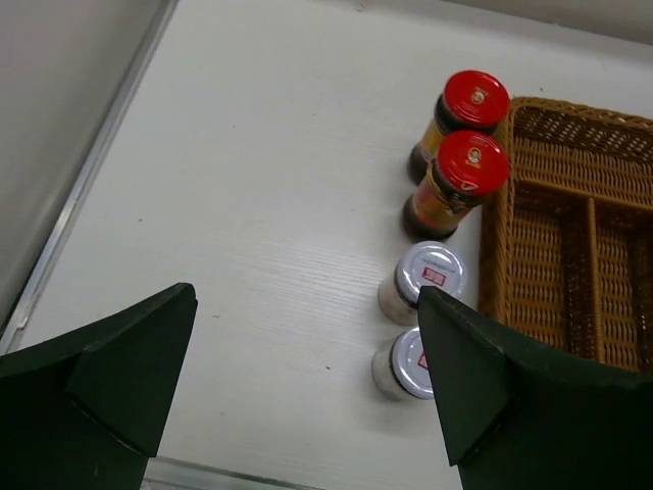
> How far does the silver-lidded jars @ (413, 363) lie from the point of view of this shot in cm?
~32.8 centimeters
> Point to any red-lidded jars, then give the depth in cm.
(471, 163), 35.2 centimeters
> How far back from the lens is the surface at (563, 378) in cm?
~6.3 centimeters
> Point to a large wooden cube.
I don't see a large wooden cube.
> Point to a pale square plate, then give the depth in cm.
The camera can't see the pale square plate from here.
